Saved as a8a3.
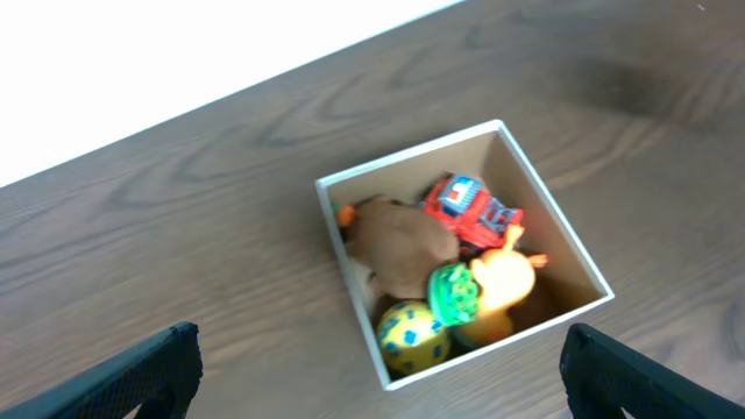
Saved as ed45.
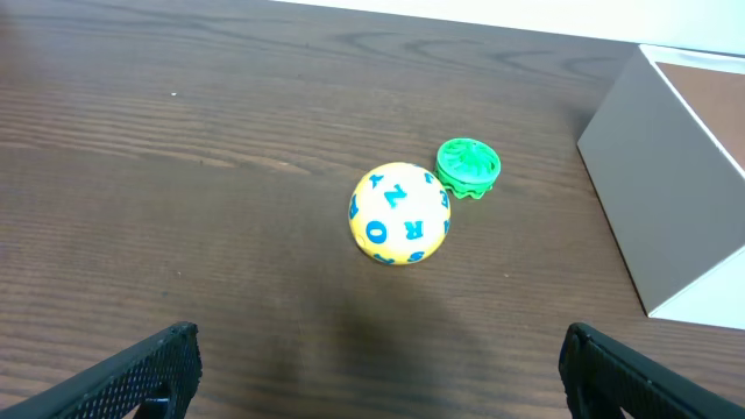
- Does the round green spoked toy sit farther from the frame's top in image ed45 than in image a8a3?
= no
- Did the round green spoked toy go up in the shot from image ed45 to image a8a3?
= no
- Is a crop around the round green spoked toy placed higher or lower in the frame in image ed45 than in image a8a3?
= higher
